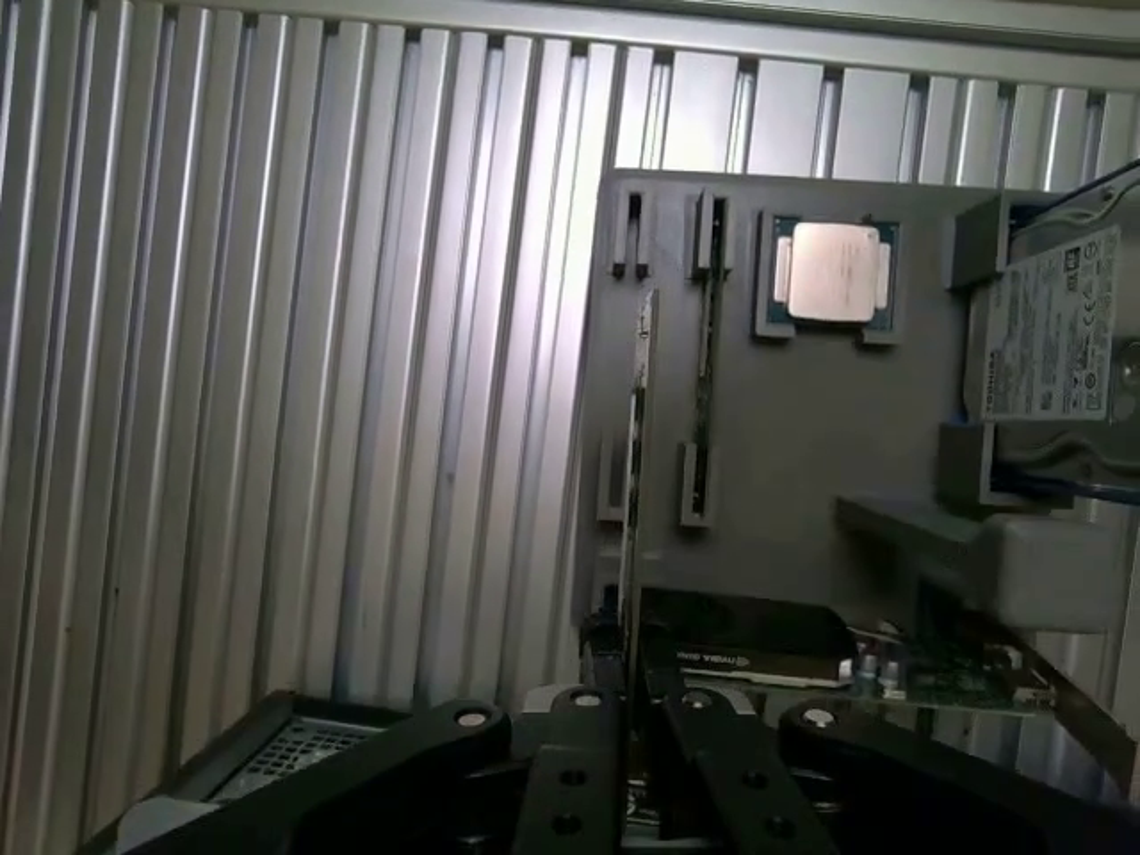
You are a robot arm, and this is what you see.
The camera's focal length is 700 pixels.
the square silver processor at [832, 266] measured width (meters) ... 0.048
